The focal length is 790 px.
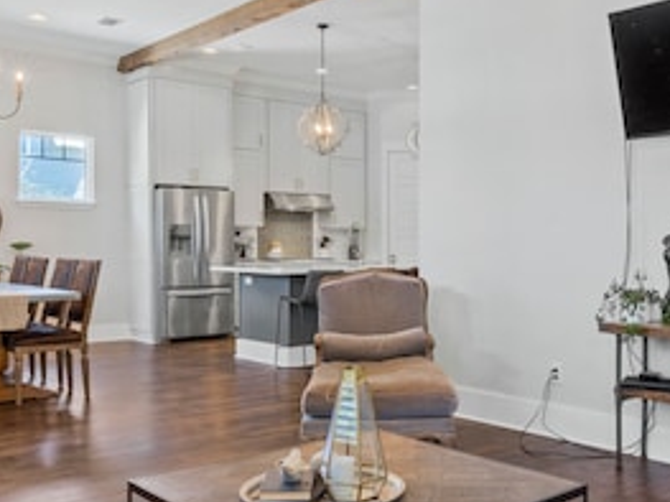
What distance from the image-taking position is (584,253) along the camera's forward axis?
4.22 metres

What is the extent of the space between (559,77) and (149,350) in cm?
566

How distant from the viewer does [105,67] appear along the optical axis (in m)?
9.49

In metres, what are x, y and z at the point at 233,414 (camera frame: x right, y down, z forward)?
(-0.64, 1.06, 5.23)

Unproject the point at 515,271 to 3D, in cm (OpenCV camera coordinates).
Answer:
(110, 12, 464)

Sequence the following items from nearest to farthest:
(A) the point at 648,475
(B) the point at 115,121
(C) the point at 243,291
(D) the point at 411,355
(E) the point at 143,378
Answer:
1. (A) the point at 648,475
2. (D) the point at 411,355
3. (E) the point at 143,378
4. (C) the point at 243,291
5. (B) the point at 115,121

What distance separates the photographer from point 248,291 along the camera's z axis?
7836 millimetres

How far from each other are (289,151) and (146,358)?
12.5ft

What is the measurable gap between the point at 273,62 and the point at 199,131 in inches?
47.4

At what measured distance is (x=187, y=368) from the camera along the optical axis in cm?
729

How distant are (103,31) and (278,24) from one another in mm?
1921

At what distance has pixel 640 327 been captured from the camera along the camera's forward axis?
11.8ft

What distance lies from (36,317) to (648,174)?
5.16 m

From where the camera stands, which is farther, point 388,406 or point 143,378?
point 143,378

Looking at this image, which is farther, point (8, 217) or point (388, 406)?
point (8, 217)

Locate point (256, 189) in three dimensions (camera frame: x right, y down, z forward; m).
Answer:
(-0.97, -0.78, 10.44)

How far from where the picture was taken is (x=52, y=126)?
910 cm

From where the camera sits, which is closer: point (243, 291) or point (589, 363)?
point (589, 363)

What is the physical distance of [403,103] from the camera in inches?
431

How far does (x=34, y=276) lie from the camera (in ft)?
24.7

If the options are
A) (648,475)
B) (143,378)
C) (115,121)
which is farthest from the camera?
(115,121)

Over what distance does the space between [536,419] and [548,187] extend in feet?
4.45

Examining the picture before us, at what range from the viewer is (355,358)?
4.37 meters
